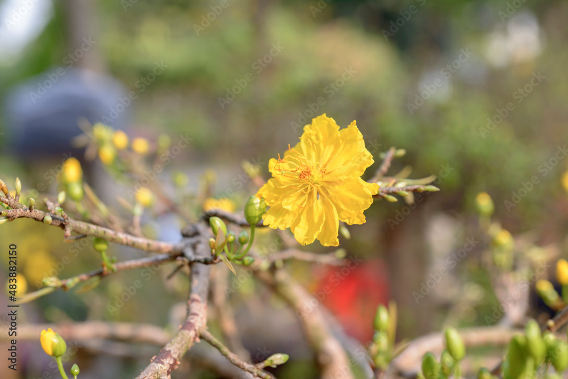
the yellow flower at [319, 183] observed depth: 0.150 metres
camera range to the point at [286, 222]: 0.147 metres
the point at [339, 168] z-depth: 0.146 metres
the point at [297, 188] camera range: 0.149 metres
